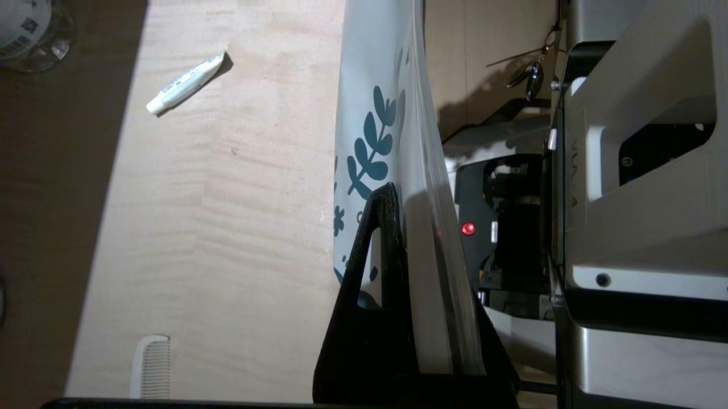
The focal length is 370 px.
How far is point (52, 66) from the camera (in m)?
0.30
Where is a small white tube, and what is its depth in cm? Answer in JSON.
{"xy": [188, 83], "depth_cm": 27.5}
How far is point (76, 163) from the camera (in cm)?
28.6
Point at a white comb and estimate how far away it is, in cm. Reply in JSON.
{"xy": [150, 365], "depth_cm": 24.9}
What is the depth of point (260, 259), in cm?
25.5
